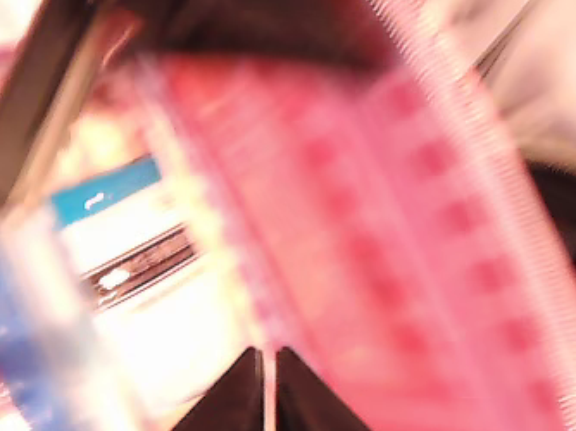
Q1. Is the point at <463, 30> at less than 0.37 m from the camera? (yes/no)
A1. no

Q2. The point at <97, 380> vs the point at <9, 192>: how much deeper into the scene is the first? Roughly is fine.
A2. Close to 0.15 m.

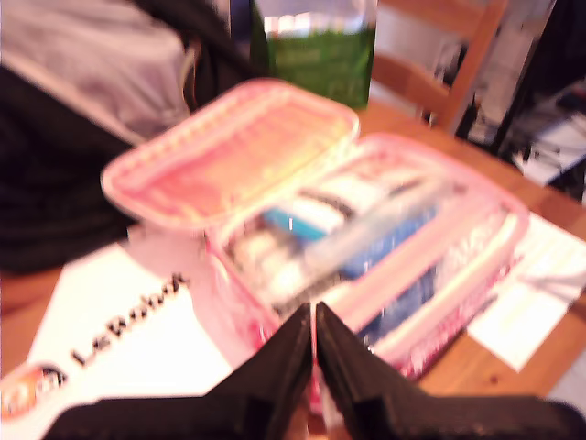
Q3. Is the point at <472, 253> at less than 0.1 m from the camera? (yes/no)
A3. no

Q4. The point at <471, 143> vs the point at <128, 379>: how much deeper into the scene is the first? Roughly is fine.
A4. Close to 0.94 m.

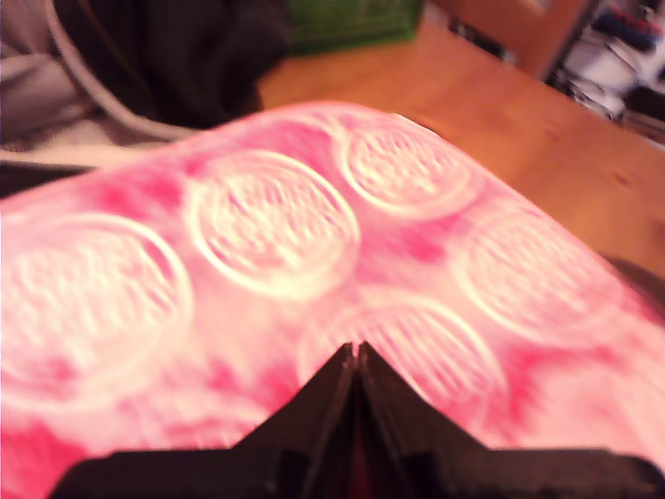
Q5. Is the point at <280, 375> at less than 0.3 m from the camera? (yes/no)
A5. yes

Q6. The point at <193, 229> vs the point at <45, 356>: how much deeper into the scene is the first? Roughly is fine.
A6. Close to 0.03 m.

